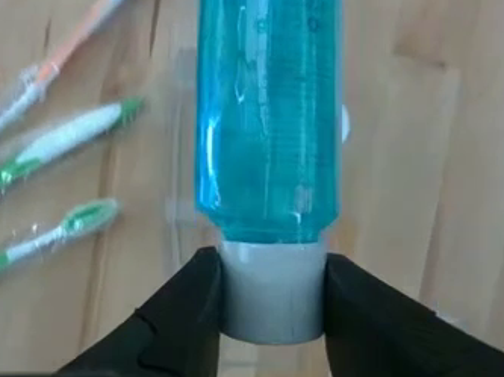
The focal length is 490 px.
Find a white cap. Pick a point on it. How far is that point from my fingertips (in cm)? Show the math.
Where the fingertips would meet: at (270, 273), depth ~ 11.0 cm
White cap: at (273, 271), depth ~ 9.4 cm
Ahead = object depth - fingertip depth = 9.4 - 11.0 = -1.6 cm
Right of the fingertips ~ -0.1 cm
Down from the fingertips ~ -0.3 cm
Total distance = sqrt(ahead**2 + right**2 + down**2) = sqrt((-1.6)**2 + (-0.1)**2 + (-0.3)**2) = 1.6 cm
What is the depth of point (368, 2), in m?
0.27
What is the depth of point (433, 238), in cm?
28.2
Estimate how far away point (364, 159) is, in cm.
27.6
